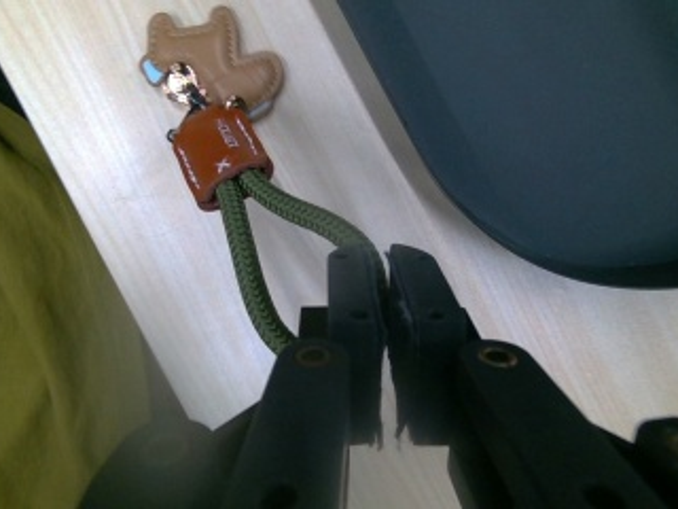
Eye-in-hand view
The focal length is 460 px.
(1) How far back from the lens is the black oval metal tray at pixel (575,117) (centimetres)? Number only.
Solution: 16
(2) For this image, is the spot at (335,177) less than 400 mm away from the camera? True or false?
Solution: True.
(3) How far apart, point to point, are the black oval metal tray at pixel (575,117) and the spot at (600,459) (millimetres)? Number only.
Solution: 140
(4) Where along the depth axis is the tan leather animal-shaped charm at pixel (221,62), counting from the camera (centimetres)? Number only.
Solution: 17
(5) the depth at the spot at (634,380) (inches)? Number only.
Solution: 7
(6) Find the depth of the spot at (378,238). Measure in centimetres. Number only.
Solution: 18
